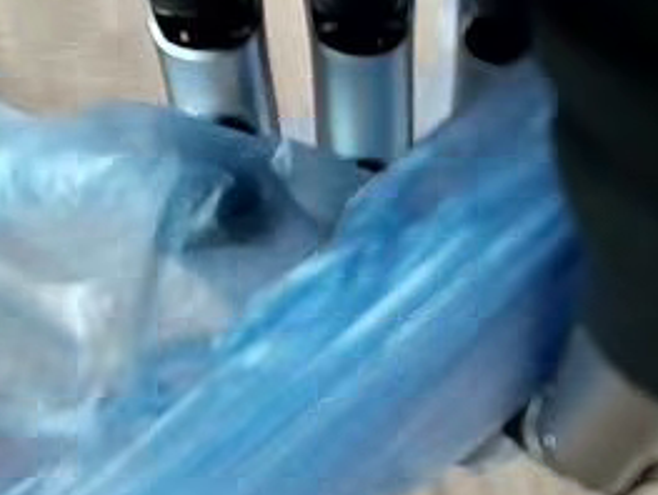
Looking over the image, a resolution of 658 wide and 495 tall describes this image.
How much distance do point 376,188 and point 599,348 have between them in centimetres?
4.4

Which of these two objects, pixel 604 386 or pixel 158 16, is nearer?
pixel 604 386

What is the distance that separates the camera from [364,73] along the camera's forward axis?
0.484 feet

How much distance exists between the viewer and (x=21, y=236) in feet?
0.60

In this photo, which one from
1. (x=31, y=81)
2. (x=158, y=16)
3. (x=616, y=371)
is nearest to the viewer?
(x=616, y=371)

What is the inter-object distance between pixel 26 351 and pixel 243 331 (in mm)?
95

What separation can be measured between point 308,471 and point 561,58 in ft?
0.20

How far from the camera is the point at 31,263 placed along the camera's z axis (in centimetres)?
18.0

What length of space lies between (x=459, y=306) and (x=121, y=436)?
0.134 feet

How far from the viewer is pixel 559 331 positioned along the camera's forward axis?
0.306 ft

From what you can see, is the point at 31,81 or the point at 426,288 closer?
the point at 426,288

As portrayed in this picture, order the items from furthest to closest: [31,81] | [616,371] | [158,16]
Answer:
[31,81]
[158,16]
[616,371]

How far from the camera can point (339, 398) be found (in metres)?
0.10

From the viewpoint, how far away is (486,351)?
0.314ft

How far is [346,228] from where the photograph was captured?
111mm

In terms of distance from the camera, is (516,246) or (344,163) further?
(344,163)

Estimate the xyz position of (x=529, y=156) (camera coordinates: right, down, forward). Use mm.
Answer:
(26, -12, 99)

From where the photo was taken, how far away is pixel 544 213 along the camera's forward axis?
0.09 metres

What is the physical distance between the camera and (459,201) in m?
0.10

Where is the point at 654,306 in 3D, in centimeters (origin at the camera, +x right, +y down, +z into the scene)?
(3.0, 0.5, 6.9)

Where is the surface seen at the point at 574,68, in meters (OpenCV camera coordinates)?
(0.020, -0.015, 0.063)
